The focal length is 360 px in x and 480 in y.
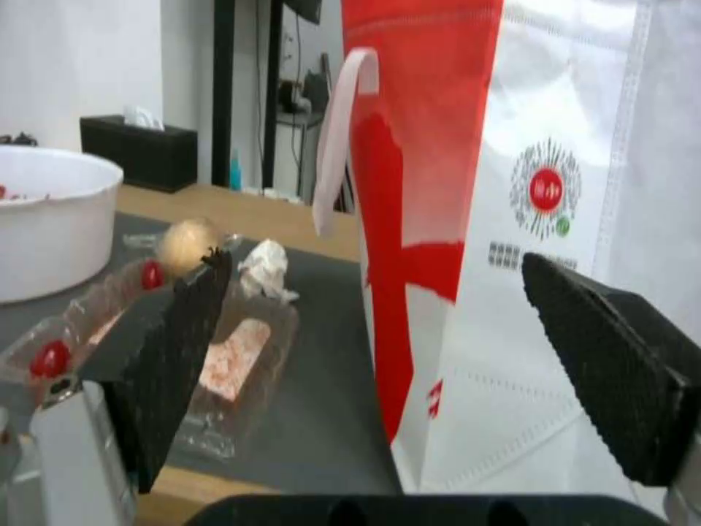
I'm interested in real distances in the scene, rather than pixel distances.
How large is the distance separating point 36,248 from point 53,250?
16 mm

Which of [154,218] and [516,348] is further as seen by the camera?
[154,218]

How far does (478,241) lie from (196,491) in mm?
248

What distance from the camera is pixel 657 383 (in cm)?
7.2

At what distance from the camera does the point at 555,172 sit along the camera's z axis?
21.7cm

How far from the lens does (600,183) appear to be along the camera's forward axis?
217 millimetres

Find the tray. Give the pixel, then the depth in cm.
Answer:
(219, 351), 36.5 cm

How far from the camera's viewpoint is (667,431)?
7.1cm

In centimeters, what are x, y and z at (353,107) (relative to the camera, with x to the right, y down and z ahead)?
(0.2, -8.7, 26.8)

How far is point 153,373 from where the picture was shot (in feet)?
0.279

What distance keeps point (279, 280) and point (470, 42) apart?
0.359 m

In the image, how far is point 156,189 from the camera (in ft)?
2.609

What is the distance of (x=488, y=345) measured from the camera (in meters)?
0.241

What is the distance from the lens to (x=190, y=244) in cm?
48.0

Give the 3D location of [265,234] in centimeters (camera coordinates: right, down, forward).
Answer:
(-16.7, -4.0, 69.2)

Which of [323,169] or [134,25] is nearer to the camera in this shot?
[323,169]

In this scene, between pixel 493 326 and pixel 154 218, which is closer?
pixel 493 326

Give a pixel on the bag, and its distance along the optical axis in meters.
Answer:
(512, 220), 0.223 meters

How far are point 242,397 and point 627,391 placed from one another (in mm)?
320
